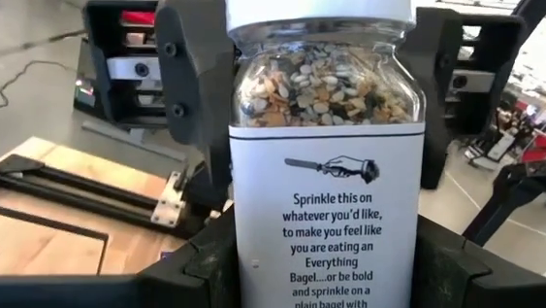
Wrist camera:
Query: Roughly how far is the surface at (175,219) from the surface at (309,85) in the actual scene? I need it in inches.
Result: roughly 26in
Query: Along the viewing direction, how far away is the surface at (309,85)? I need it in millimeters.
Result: Roughly 63mm from the viewpoint.
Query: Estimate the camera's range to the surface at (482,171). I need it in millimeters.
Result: 4567mm or so.
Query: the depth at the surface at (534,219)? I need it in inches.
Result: 155in.
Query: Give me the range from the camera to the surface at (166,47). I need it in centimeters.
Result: The camera is 12cm from the surface at (166,47).
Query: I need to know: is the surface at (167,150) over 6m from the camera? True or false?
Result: false
